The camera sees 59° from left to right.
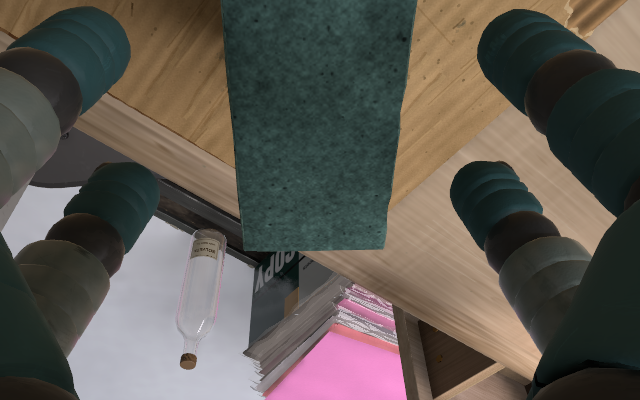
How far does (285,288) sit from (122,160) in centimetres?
49.0

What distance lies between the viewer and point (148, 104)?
0.940 feet

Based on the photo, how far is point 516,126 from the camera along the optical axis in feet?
1.000

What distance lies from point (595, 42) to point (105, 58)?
24.8 centimetres

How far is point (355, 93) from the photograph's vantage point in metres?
0.136

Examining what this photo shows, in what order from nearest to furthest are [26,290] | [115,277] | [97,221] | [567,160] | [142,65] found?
[26,290]
[567,160]
[97,221]
[142,65]
[115,277]

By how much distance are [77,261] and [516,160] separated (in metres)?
0.265

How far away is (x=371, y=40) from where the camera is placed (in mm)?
128

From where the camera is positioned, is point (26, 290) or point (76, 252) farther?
point (76, 252)

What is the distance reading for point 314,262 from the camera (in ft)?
3.979

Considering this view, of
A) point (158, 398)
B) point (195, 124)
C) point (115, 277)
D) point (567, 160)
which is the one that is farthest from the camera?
point (158, 398)

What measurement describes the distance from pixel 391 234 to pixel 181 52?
166 millimetres

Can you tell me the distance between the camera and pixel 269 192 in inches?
6.10

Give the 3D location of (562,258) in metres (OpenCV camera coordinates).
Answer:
(0.047, 0.011, 0.110)

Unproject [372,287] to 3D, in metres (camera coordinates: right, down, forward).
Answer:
(0.036, 0.060, 0.387)

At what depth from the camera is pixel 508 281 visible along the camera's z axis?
0.376 ft

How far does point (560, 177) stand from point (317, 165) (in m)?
0.227

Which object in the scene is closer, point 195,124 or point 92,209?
point 92,209

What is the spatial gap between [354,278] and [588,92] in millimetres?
302

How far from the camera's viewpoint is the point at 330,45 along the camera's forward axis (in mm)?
128

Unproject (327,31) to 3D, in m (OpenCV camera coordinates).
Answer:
(0.002, -0.037, 0.126)

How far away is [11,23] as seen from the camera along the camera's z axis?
0.846ft
